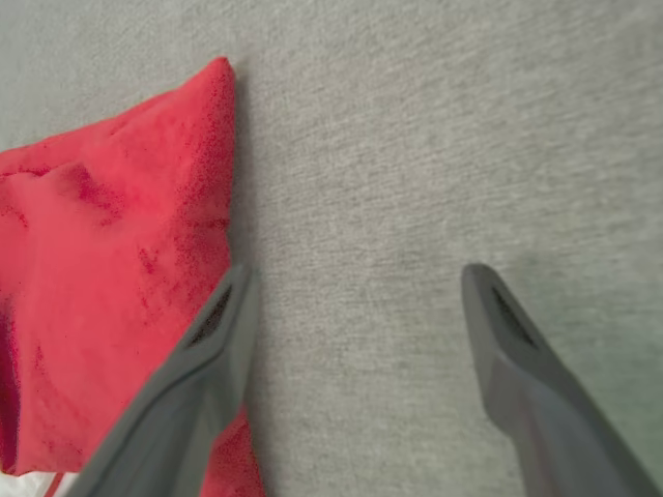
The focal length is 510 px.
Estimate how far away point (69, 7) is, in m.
0.276
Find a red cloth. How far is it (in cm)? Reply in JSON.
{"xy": [73, 231], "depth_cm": 18.1}
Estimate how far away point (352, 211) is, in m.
0.140
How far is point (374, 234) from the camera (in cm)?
13.6
